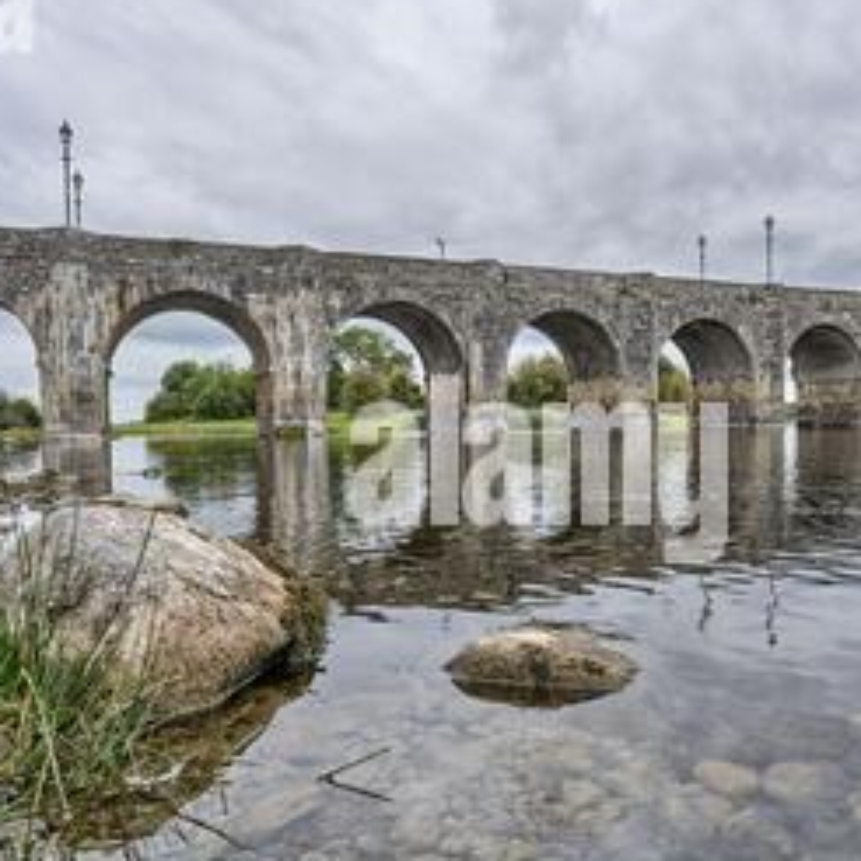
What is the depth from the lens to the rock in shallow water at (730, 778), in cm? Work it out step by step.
Opposite edges: (692, 771), (760, 785)
Real size parallel to the image plane ≈ 29.7 cm
Apparent size = √((760 - 692)² + (785 - 771)²) = 69 px
Focal length ≈ 860 px
Depth = focal length × real size / apparent size = 860 × 29.7 / 69 = 370.2 cm
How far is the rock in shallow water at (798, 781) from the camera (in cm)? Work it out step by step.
Opposite edges: (761, 781), (826, 781)
Real size parallel to the image plane ≈ 27.6 cm
Apparent size = 826 - 761 = 65 px
Depth = focal length × real size / apparent size = 860 × 27.6 / 65 = 365.2 cm
